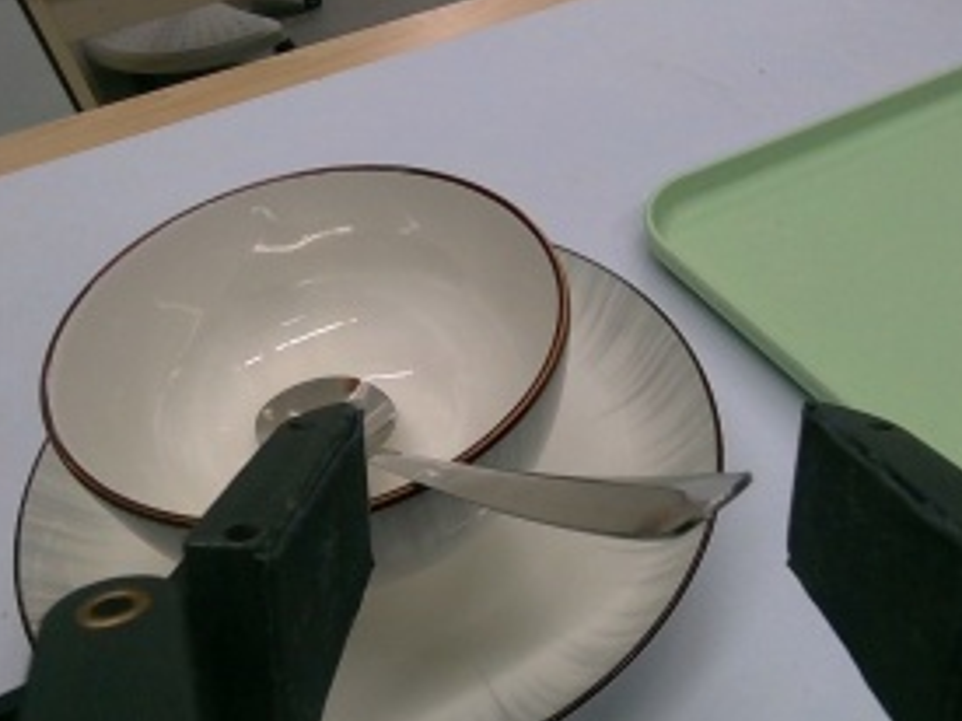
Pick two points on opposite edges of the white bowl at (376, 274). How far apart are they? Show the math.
Real size ≈ 11.3 cm
Edges: (42, 393), (561, 276)
Size in the image = √((561 − 42)² + (393 − 276)²) = 532 px
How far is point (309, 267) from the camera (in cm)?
20.6
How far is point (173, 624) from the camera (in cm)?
6.4
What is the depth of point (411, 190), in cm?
20.0
